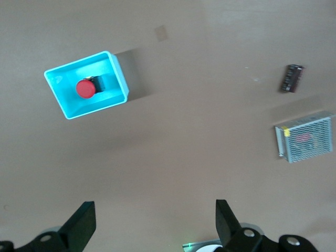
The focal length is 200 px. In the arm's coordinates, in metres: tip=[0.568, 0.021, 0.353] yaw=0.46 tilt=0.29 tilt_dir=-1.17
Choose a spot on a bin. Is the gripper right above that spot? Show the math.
Bin: at (68, 102)
Spot straight below the gripper: (167, 99)
Gap right in the image ≈ -0.223 m
Gap up in the image ≈ 0.008 m
Image right, in the arm's axes = (cos(yaw), sin(yaw)) = (cos(0.46), sin(0.46)) = (0.896, 0.444)
Image up, in the arm's axes = (-sin(yaw), cos(yaw)) = (-0.444, 0.896)
Move = gap right * image right + gap up * image up = -0.223 * (0.896, 0.444) + 0.008 * (-0.444, 0.896) = (-0.203, -0.092) m
Target = tip + move = (0.568, 0.021) + (-0.203, -0.092) = (0.365, -0.071) m
Length of the move = sqrt((-0.203)^2 + (-0.092)^2) = 0.223 m
Lined up (within 0.02 m)? 0.223 >= 0.02, so no
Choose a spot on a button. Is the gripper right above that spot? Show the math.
Button: at (86, 89)
Spot straight below the gripper: (167, 99)
Gap right in the image ≈ -0.164 m
Gap up in the image ≈ 0.042 m
Image right, in the arm's axes = (cos(yaw), sin(yaw)) = (cos(0.46), sin(0.46)) = (0.896, 0.444)
Image up, in the arm's axes = (-sin(yaw), cos(yaw)) = (-0.444, 0.896)
Move = gap right * image right + gap up * image up = -0.164 * (0.896, 0.444) + 0.042 * (-0.444, 0.896) = (-0.166, -0.035) m
Target = tip + move = (0.568, 0.021) + (-0.166, -0.035) = (0.402, -0.014) m
Length of the move = sqrt((-0.166)^2 + (-0.035)^2) = 0.170 m
Lined up (within 0.02 m)? 0.170 >= 0.02, so no
